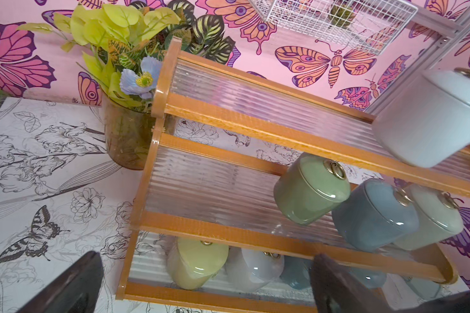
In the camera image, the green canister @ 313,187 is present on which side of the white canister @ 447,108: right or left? left
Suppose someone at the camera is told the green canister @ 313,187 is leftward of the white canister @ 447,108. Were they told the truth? yes
